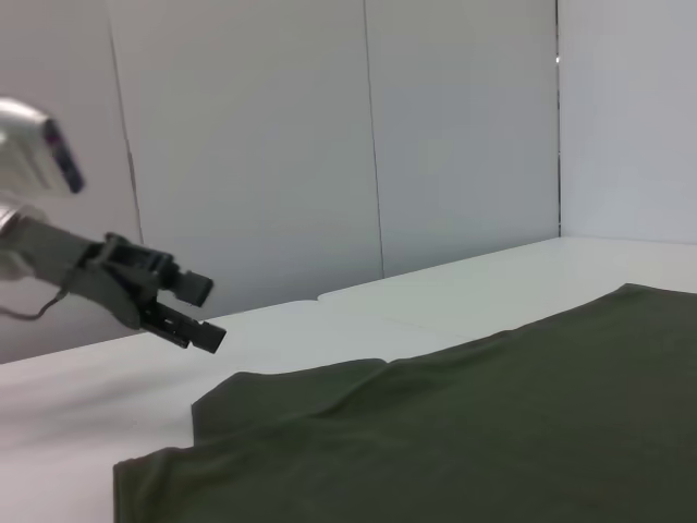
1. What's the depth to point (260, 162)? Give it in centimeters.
102.7
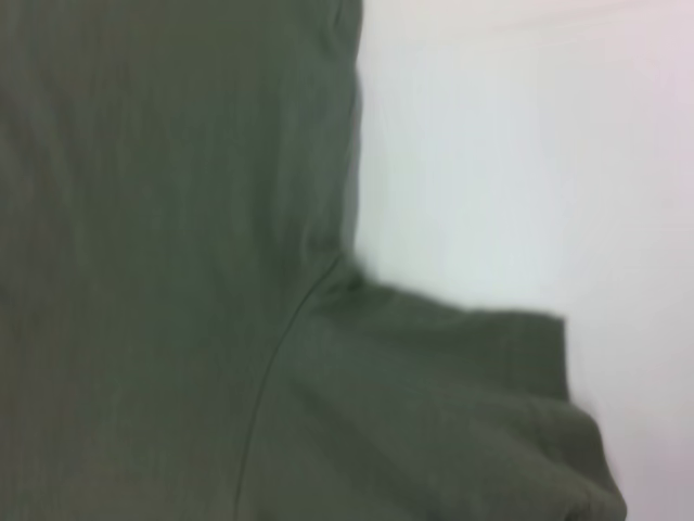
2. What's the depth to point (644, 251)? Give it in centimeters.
25.9
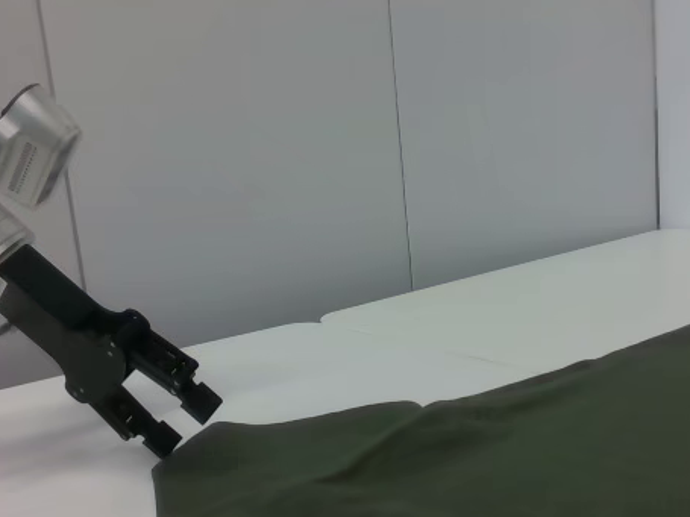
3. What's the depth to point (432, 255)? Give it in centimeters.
117.2
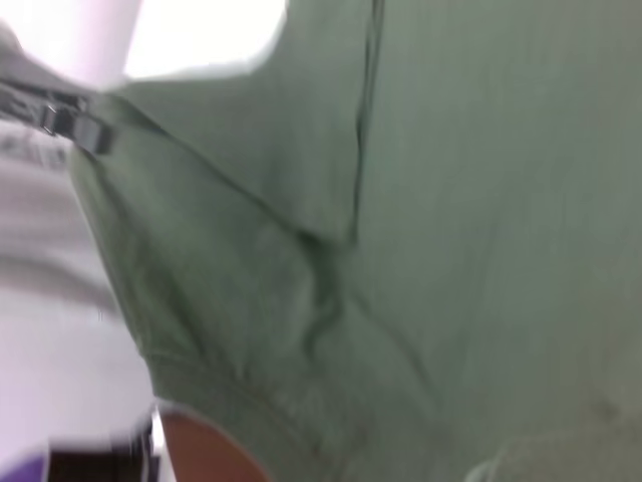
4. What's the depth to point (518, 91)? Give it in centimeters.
30.5
